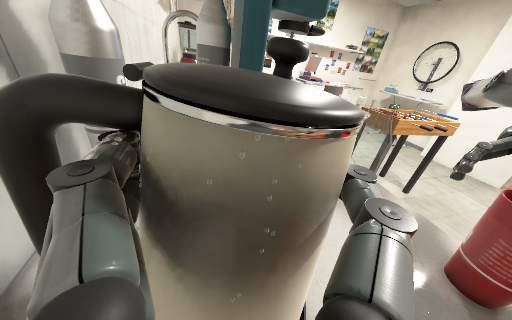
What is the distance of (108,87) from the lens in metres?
0.090

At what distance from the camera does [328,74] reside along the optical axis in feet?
12.857

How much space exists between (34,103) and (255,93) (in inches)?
3.94

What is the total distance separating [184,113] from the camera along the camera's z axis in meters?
0.062

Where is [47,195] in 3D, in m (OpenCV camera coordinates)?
(-0.121, 0.021, 0.106)

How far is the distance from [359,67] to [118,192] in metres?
5.044

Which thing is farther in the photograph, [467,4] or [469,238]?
[467,4]

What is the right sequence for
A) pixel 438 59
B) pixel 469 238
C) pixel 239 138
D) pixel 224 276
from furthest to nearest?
pixel 438 59
pixel 469 238
pixel 224 276
pixel 239 138

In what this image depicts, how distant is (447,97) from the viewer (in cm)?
311.7

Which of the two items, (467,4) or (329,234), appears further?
(467,4)

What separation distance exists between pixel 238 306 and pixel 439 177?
12.001 ft

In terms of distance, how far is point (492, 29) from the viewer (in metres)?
2.629

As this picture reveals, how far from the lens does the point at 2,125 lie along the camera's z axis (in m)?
0.082

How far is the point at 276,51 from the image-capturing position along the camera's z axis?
94 mm

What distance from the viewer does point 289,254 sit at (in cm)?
8.6

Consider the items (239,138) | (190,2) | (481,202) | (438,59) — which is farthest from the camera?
(438,59)

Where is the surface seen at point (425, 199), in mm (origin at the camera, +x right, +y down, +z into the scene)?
(1925, 449, 2080)

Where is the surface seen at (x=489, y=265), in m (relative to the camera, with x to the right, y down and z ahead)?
(0.274, 0.124, 0.215)

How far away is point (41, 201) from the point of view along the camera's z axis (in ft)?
0.346

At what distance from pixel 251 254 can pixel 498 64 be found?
4.205m

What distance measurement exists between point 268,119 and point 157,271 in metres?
0.098

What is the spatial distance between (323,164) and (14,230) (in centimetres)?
30.6

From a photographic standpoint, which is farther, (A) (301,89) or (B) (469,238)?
(B) (469,238)
